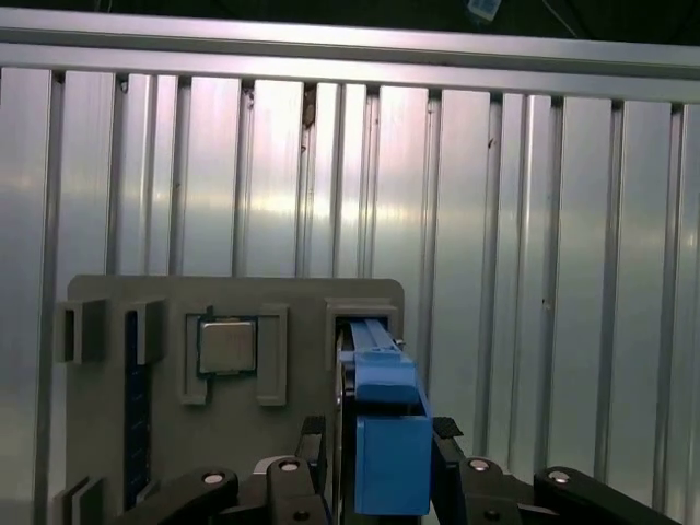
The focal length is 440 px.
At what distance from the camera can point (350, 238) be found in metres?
0.275

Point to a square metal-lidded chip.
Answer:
(225,348)

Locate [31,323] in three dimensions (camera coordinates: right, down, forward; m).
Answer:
(-0.201, 0.034, 0.271)

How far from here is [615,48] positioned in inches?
10.91

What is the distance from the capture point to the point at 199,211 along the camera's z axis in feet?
0.898

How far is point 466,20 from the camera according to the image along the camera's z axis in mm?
1092

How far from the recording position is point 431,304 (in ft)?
0.909

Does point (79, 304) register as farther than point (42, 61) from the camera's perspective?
No

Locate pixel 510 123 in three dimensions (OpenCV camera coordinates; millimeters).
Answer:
(105, -94, 279)

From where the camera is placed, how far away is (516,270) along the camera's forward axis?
27.9cm

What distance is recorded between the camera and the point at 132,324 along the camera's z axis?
244mm

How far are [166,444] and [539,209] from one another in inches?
10.93

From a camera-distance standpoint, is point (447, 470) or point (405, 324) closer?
point (447, 470)

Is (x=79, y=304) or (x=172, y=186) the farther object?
(x=172, y=186)

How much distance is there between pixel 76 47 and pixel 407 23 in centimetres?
100.0

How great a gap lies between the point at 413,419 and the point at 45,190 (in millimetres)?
276

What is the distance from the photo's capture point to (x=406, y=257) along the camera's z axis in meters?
0.276

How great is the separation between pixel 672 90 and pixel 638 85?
0.022 meters
